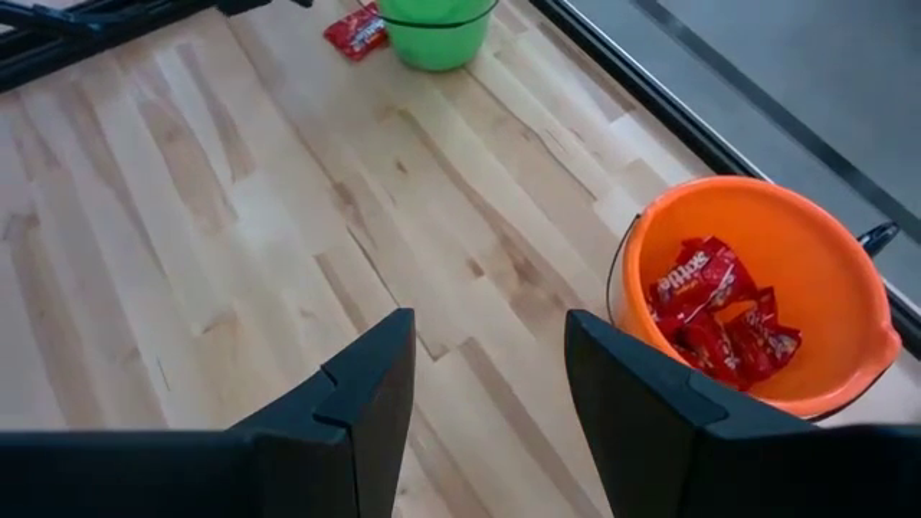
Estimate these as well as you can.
The orange bucket located at (x=851, y=311) lies to the gripper's right.
Looking down the gripper's axis, the fingertips are behind the orange bucket located at (x=851, y=311) by 18.6 centimetres.
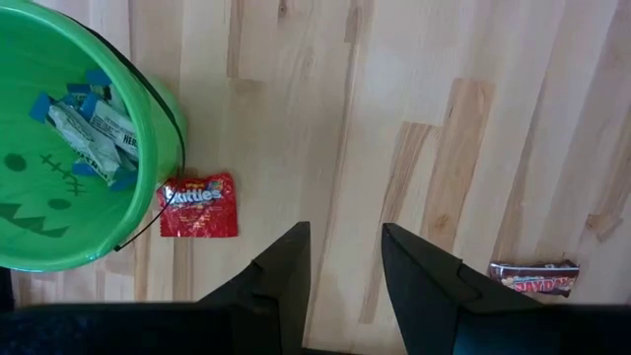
The dark brown bar located at (x=532, y=279) lies to the gripper's right.
Looking down the gripper's axis, the fingertips are behind the dark brown bar located at (x=532, y=279) by 18.5 centimetres.
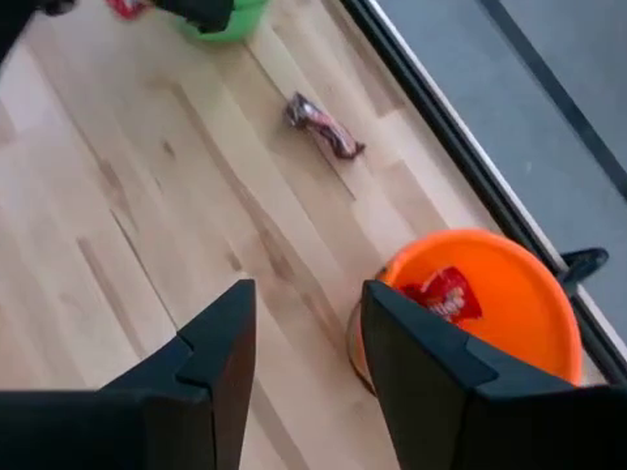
The brown bar located at (x=323, y=127) lies to the gripper's right.
Looking down the gripper's axis, the fingertips are behind the brown bar located at (x=323, y=127) by 37.1 centimetres.
